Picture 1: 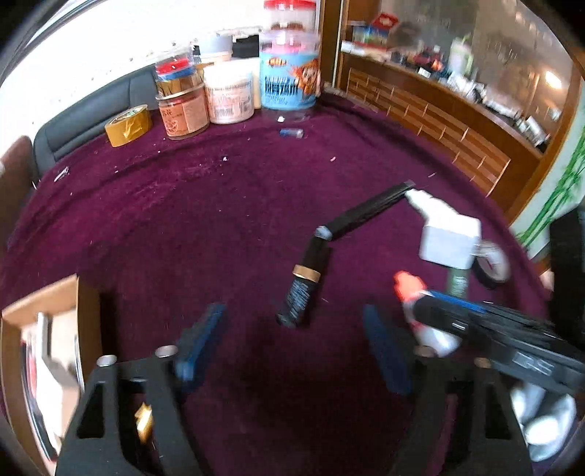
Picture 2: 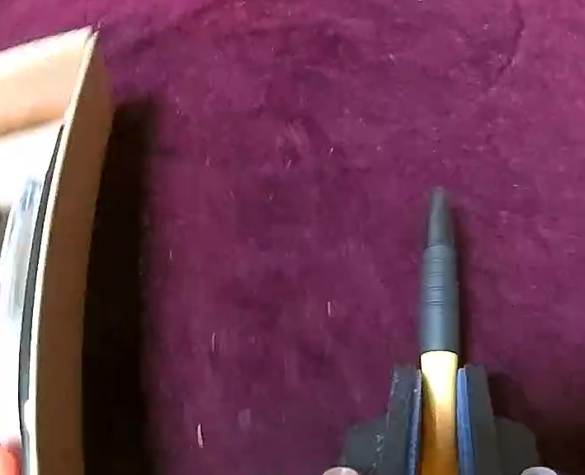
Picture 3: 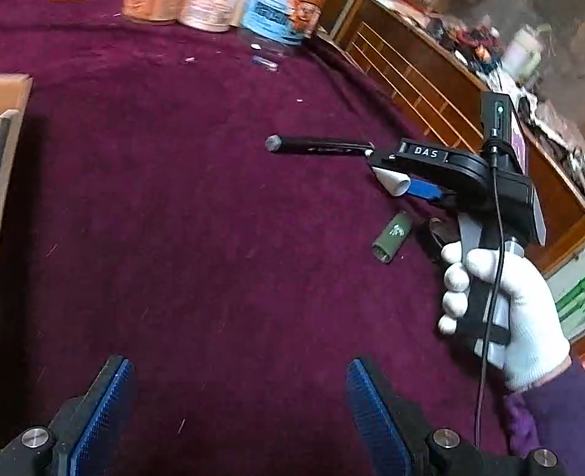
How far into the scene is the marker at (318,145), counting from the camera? 37.6 cm.
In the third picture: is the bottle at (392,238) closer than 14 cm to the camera No.
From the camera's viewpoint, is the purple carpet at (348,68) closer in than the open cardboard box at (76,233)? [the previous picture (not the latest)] No.
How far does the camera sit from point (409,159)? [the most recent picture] 29.9 cm.
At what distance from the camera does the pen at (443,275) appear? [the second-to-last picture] 13.5 cm.
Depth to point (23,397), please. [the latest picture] 13.1 cm.
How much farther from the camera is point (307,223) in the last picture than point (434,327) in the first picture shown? 18.2 cm.
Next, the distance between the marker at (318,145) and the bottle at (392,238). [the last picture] 12.3 cm.
